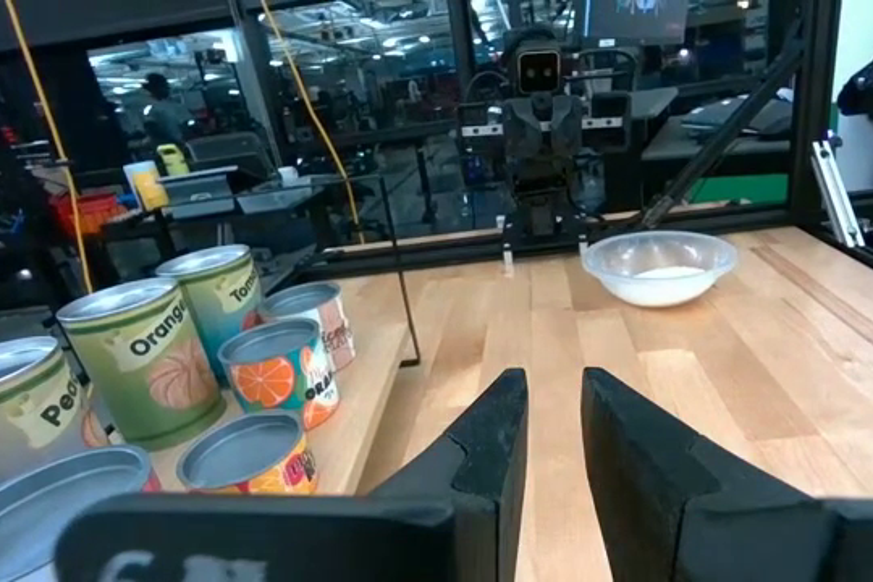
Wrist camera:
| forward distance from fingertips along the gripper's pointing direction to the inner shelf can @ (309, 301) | 28.8cm |
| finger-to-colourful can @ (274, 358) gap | 25.3cm |
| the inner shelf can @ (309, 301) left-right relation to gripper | Left |
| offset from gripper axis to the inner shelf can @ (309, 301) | Left: 16.3cm / down: 8.8cm |
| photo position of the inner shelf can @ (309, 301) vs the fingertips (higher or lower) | Higher |
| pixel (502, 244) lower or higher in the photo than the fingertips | Higher |
